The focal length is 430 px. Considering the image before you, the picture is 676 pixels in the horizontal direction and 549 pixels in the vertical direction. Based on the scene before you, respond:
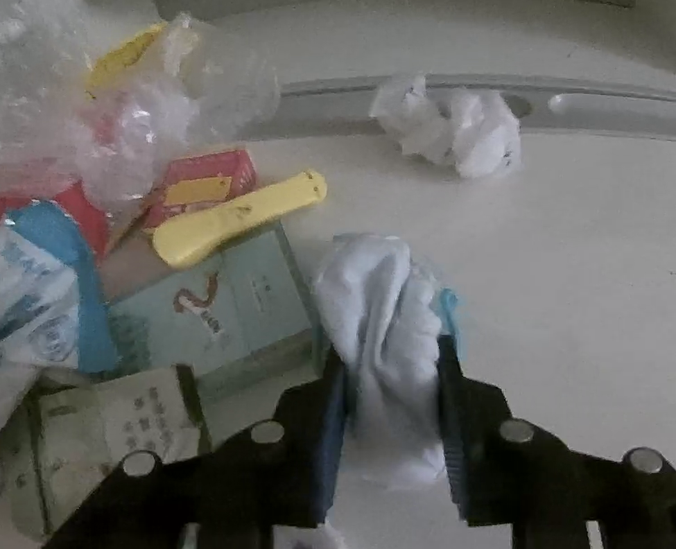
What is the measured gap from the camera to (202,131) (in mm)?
220

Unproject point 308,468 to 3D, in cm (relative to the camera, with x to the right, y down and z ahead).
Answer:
(-0.6, 3.7, 7.4)

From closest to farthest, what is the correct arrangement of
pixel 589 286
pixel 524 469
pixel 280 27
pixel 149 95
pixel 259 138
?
pixel 524 469
pixel 589 286
pixel 149 95
pixel 259 138
pixel 280 27

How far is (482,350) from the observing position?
0.455ft

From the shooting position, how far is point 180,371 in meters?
0.13

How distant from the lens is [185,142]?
0.21 m

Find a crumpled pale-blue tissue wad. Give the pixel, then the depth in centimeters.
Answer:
[382, 321], 11.3 centimeters

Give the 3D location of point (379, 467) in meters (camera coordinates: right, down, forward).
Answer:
(0.010, 0.053, 0.108)

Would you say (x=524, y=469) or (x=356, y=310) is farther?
(x=356, y=310)

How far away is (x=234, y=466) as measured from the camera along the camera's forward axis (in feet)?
0.24

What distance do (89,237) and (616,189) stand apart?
247mm

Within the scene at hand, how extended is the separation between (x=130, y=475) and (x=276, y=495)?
0.03 metres

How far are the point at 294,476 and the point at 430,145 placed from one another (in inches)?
5.71

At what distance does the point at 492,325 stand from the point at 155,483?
118 mm

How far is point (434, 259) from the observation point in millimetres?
161

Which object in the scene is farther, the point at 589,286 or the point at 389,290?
the point at 589,286

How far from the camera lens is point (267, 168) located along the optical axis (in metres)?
0.21

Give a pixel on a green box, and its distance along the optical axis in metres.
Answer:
[224, 316], 0.151 metres

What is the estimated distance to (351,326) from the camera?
11.3 cm
